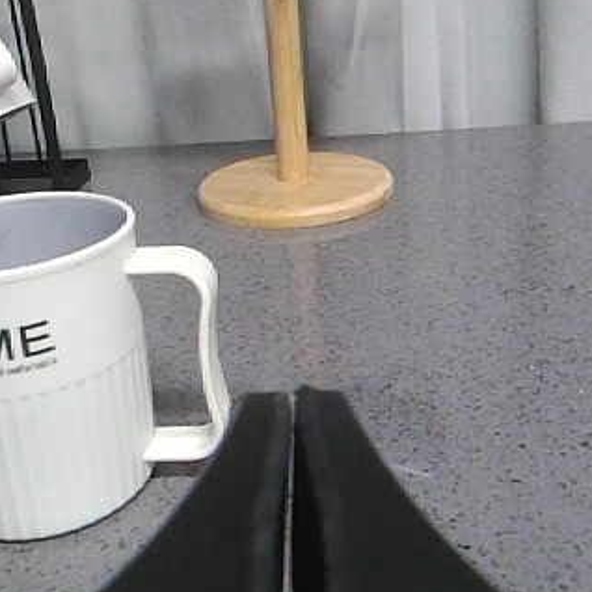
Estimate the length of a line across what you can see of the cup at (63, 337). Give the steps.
Actual span: about 12.0 cm
Edge pixels: (23, 194), (113, 511)
Apparent span = sqrt((113 - 23)^2 + (511 - 194)^2) = 330 px
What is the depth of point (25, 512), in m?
0.299
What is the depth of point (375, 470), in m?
0.092
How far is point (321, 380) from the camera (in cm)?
38.9
